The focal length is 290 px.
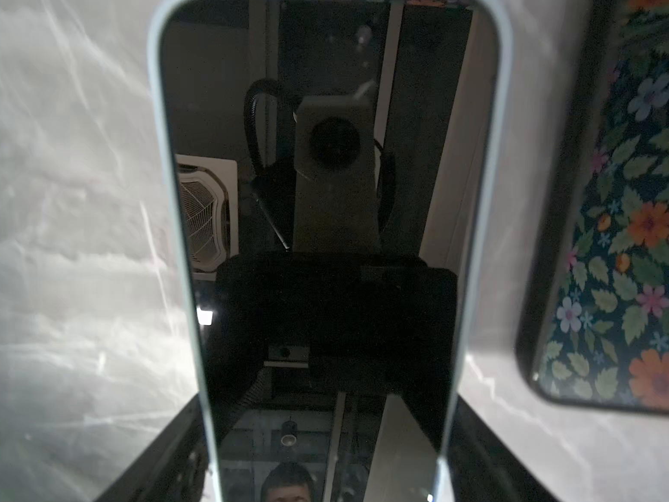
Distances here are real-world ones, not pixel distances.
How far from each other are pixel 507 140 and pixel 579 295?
0.053 metres

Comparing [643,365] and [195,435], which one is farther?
[643,365]

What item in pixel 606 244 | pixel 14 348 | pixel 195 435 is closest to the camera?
pixel 195 435

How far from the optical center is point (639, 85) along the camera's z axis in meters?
0.083

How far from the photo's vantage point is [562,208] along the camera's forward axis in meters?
0.096

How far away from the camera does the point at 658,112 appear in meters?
0.083

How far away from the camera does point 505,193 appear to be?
10.0 cm

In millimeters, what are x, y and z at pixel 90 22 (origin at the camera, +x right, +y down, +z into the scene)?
(-81, -71, 90)

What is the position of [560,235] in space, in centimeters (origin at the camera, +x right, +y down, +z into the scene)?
(7.2, -0.5, 9.7)

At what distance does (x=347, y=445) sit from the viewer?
0.236 ft

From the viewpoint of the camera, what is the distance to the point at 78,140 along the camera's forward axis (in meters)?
0.098

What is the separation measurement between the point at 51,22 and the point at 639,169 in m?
0.189

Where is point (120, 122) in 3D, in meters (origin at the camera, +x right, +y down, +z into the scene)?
(-0.075, -0.043, 0.097)

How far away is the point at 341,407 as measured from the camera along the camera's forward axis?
0.101 m

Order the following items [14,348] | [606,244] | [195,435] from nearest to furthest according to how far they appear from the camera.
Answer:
[195,435] → [606,244] → [14,348]

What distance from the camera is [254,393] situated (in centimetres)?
9.2

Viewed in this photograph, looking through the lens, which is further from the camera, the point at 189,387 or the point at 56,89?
the point at 189,387

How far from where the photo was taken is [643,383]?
105mm

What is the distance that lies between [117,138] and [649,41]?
0.540 ft

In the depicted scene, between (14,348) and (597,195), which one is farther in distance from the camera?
(14,348)

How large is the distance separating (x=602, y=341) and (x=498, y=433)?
0.052m

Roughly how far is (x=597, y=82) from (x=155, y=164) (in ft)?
0.467

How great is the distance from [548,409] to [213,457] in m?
0.124
